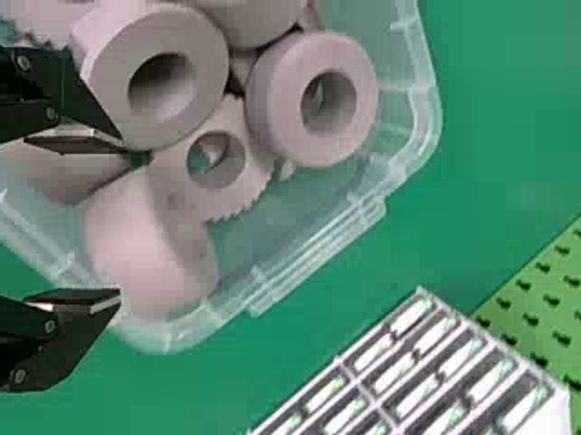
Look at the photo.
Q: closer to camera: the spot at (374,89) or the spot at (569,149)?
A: spot at (374,89)
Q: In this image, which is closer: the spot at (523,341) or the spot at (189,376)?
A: spot at (189,376)
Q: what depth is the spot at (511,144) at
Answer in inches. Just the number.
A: 22.6
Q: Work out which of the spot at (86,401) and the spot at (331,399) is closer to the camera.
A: spot at (86,401)
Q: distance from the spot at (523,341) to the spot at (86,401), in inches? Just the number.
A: 24.5
